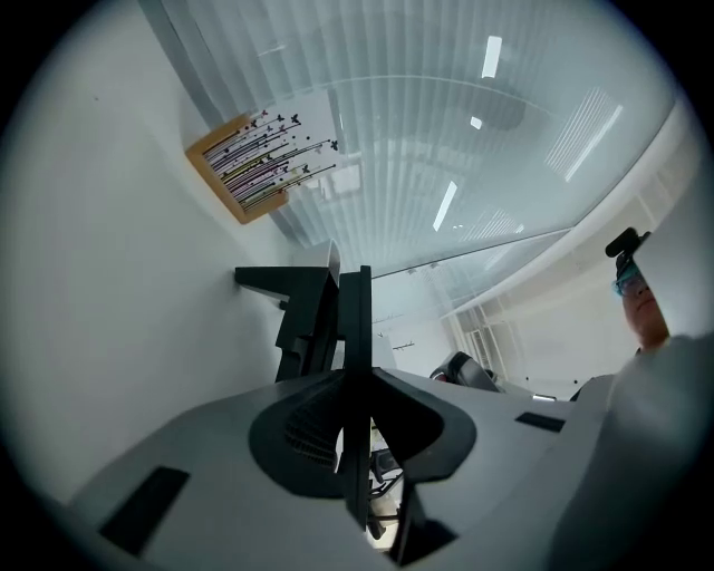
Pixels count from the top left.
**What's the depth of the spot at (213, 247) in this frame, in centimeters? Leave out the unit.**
12.1

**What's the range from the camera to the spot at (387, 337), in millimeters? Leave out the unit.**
886

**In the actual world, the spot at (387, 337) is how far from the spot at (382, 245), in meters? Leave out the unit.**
0.576

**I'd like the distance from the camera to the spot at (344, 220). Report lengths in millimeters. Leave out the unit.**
351

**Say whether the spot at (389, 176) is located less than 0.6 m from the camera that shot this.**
yes

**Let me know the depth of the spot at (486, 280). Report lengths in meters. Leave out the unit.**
1.205

